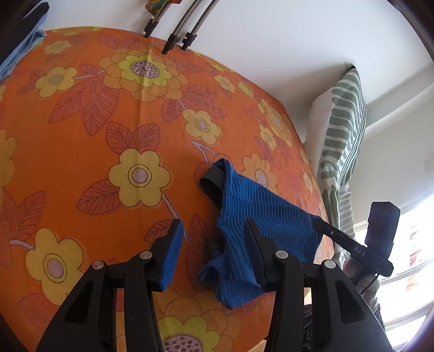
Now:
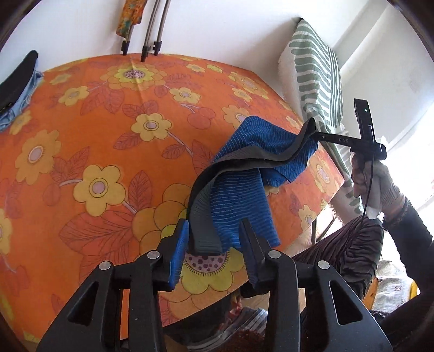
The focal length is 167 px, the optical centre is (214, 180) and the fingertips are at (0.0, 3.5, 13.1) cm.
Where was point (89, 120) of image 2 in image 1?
[56, 137]
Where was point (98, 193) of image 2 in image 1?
[54, 276]
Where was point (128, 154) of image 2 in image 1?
[97, 226]
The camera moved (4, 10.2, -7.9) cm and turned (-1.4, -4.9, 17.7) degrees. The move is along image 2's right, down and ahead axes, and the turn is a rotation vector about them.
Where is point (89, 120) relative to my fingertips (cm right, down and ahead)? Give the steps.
In image 1: (56, 137)
Lens distortion: too large to triangulate
Depth by eye ≈ 20.7 cm
Right of the camera ≈ -20.5 cm
Down from the camera ≈ -9.9 cm
From the fingertips = (right, down, depth) - fingertips = (-20.5, -9.9, 20.7) - (0.0, 3.5, 13.1) = (-20.5, -13.4, 7.6) cm
Would the fingertips close on that exact spot? no
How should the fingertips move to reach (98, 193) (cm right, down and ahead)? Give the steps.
In image 1: (54, 276)
Lens distortion: too large to triangulate
Depth by eye ≈ 16.5 cm
Right of the camera ≈ -13.9 cm
Down from the camera ≈ 1.6 cm
From the fingertips = (right, down, depth) - fingertips = (-13.9, 1.6, 16.5) - (0.0, 3.5, 13.1) = (-13.9, -1.9, 3.4) cm
Would the fingertips close on that exact spot? no
